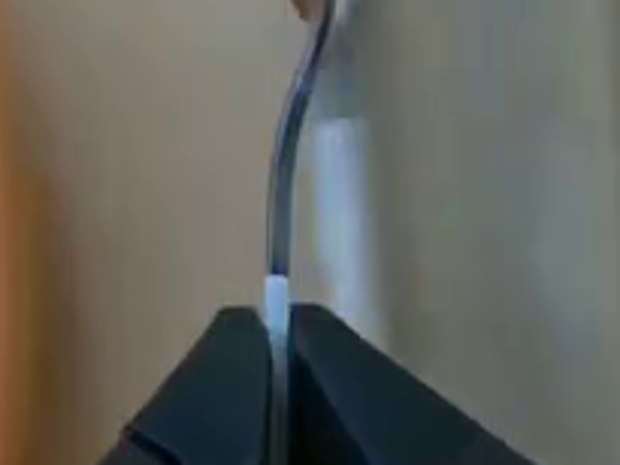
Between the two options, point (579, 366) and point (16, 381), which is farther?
point (16, 381)

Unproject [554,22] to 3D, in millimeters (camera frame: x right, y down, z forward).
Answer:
(30, -26, 126)

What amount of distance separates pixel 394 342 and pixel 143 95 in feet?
0.189

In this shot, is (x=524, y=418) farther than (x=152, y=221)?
No

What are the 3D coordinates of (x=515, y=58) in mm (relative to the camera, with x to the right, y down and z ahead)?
(26, -22, 129)

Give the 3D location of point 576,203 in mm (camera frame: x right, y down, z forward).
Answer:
(32, -4, 125)

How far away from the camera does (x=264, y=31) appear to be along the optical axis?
150 mm

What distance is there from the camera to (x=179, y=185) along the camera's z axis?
15.6 centimetres

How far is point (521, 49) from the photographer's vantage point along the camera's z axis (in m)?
0.128

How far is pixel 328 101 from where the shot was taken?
144 millimetres

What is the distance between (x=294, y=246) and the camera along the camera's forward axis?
0.146m

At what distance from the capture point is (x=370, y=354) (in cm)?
9.3

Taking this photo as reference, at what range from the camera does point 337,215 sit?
14.3cm

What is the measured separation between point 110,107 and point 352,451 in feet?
0.333

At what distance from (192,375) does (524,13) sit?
6.9 cm

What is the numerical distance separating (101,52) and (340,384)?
0.096m

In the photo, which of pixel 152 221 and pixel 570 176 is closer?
pixel 570 176

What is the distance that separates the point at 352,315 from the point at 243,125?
34mm

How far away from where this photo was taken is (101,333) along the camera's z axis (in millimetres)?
162

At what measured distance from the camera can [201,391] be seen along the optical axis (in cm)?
8.2

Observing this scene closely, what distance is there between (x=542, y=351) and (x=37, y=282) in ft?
0.284
